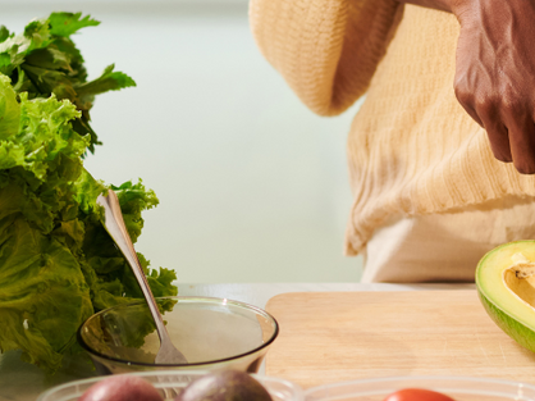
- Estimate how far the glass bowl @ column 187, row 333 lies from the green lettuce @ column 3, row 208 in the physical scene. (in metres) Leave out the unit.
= 0.17
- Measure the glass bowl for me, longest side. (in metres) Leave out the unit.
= 0.15
